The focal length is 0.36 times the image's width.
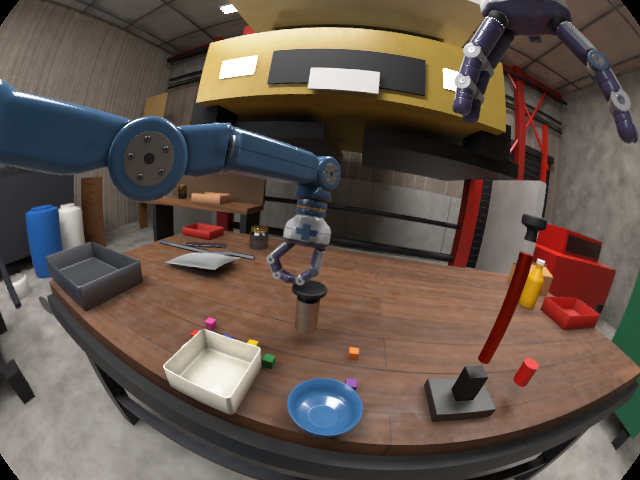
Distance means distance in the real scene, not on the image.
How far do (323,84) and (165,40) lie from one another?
5.927 m

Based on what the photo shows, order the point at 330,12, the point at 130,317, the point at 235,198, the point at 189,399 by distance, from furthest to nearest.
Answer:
the point at 235,198 > the point at 330,12 > the point at 130,317 > the point at 189,399

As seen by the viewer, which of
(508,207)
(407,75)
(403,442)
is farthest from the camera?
(508,207)

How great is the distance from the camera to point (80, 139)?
0.408 feet

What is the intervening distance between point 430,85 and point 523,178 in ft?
14.017

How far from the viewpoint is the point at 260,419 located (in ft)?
0.959

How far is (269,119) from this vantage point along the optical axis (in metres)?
2.027

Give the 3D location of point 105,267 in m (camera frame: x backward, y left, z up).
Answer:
(-0.644, 0.860, -0.110)

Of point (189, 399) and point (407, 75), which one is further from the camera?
point (407, 75)

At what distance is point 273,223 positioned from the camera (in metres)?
4.725

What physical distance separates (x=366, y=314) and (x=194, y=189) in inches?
89.95

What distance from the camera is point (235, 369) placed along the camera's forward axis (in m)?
0.391

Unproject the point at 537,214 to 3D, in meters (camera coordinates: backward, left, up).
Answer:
(-1.739, -2.384, 0.280)

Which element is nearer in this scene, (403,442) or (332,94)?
(403,442)

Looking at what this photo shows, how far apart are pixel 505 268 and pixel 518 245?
1.182ft

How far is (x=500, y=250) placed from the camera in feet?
7.902

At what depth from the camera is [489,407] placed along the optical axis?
277mm

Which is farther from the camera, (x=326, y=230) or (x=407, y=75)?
(x=407, y=75)

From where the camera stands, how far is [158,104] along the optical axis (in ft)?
12.203

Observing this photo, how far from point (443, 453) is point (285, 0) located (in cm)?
251.4

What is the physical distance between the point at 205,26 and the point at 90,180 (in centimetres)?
405.2

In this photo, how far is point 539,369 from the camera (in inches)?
14.26

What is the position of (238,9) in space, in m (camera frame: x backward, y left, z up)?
(-1.194, 0.700, 1.979)
